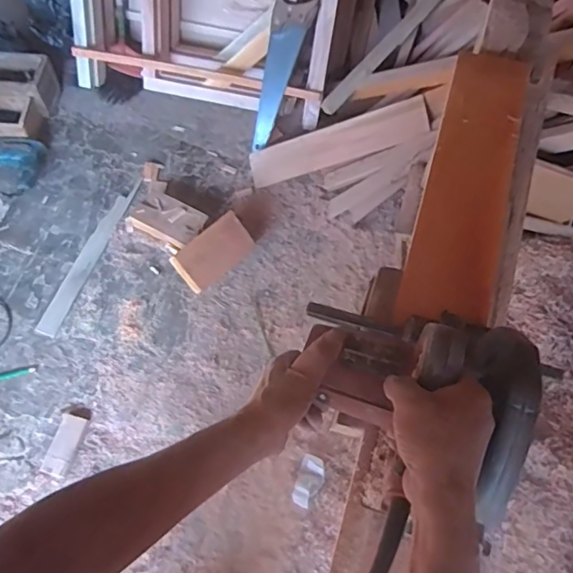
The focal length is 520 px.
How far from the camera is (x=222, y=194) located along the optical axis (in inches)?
65.18

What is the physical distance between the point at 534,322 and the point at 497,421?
1.036 meters

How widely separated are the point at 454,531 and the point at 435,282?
0.384m

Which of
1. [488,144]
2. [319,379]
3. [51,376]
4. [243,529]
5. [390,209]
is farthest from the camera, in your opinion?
[390,209]

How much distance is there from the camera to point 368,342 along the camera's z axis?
536mm

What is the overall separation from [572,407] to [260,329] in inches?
31.66

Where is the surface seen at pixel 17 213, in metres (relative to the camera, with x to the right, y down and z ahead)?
(-0.821, -0.220, 1.581)

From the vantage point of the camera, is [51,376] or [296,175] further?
[296,175]

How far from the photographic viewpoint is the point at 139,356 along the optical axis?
1390 mm

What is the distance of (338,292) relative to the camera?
1.501 meters

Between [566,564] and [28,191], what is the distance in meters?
1.721

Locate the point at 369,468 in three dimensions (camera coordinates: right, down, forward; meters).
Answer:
(0.091, 0.201, 0.567)

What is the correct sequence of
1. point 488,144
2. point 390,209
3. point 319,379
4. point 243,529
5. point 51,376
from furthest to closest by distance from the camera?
point 390,209 > point 51,376 > point 243,529 > point 488,144 > point 319,379

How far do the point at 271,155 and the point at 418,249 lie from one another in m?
1.061

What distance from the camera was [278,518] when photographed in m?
1.213

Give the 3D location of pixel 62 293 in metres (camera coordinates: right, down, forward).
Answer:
(-0.641, 0.023, 1.470)

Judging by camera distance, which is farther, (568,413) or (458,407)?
(568,413)

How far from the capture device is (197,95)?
5.790 feet

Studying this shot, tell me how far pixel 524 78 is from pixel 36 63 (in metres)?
1.519

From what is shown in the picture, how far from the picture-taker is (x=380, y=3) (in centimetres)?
187.4

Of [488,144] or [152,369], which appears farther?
[152,369]

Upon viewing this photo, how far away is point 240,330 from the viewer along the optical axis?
142.5 centimetres

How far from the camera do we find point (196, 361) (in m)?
1.387
